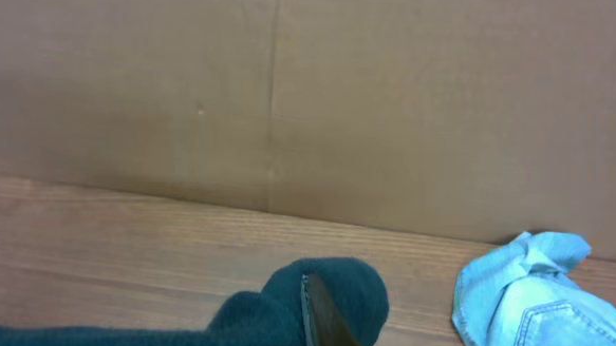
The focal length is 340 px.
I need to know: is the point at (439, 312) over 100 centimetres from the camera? No.
